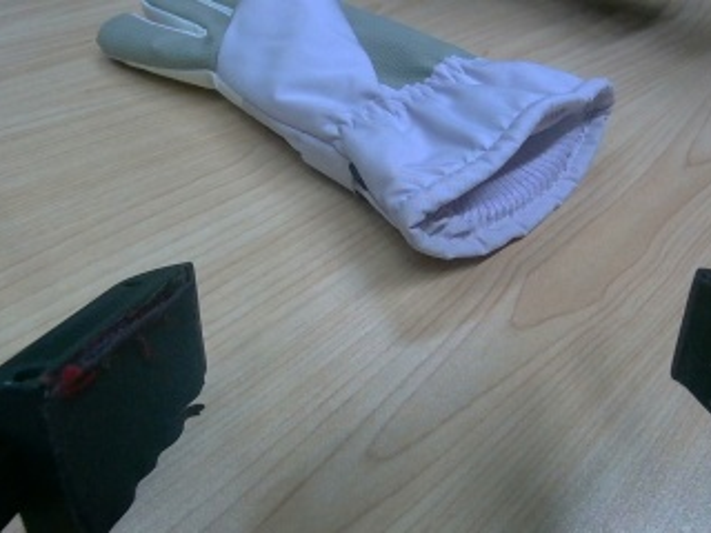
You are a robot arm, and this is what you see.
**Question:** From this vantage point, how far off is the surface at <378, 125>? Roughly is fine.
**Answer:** 6 inches

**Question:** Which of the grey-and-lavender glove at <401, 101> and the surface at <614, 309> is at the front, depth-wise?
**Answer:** the surface at <614, 309>

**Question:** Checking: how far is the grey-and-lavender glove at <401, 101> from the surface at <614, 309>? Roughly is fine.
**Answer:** 4 inches

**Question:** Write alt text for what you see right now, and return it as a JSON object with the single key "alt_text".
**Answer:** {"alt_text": "A lavender and grey-green glove lying on a light wood-grain surface, seen between two dark gripper fingers."}

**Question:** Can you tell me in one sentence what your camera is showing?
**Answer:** A padded lavender glove with grey-green panels lies on a light wood-grain surface, with its open cuff facing my dark gripper fingers at the left and right edges of the view.

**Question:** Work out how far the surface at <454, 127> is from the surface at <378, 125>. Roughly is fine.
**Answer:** 1 inch

